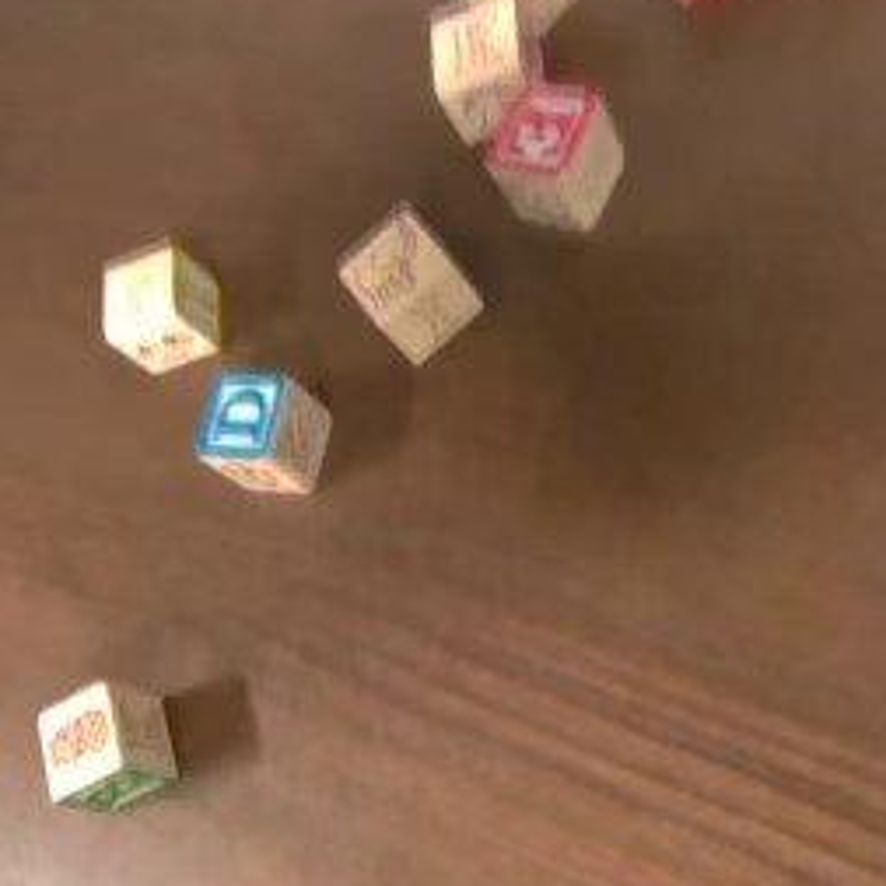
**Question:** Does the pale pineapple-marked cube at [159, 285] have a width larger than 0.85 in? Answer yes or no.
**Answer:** Yes

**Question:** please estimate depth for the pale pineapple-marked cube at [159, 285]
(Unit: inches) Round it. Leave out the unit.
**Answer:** 16

